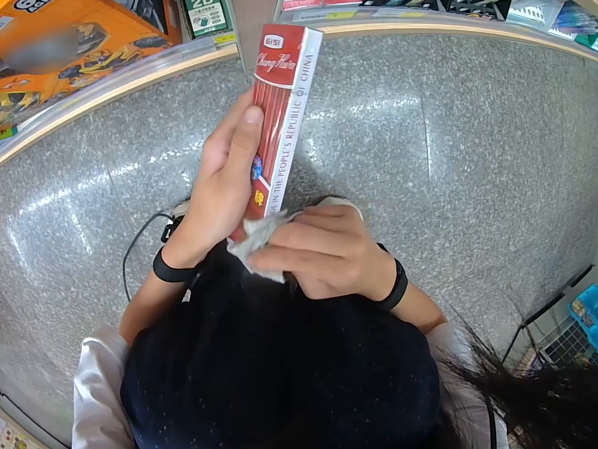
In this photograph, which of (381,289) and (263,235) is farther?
(381,289)

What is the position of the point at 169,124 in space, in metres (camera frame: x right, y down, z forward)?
(-0.216, -0.170, 0.426)

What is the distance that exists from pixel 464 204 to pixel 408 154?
20.7 cm

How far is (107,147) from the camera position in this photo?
41.8 cm

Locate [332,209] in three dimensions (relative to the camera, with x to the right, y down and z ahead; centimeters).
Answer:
(2.6, -1.2, 22.5)

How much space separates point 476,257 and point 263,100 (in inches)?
28.48

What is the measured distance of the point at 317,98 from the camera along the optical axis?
44.6 cm

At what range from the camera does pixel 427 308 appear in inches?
11.81

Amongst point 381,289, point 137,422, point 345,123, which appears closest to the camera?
point 137,422

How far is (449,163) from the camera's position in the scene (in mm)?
538

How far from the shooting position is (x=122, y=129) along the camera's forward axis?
0.412 m

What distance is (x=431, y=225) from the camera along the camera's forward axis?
1.941 feet

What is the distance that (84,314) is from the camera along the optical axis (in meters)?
0.553

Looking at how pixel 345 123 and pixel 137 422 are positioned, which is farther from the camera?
pixel 345 123

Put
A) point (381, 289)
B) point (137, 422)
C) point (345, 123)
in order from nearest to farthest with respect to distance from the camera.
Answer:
1. point (137, 422)
2. point (381, 289)
3. point (345, 123)

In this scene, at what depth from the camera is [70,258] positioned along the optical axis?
488mm

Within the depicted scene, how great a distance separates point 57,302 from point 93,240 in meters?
0.268

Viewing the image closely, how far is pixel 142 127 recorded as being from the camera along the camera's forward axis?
0.419m

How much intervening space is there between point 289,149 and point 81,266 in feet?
1.953

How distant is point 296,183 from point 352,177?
0.106 m

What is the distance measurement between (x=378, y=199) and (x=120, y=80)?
484mm

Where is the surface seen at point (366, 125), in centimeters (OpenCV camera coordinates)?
(12.5, -17.4, 48.1)
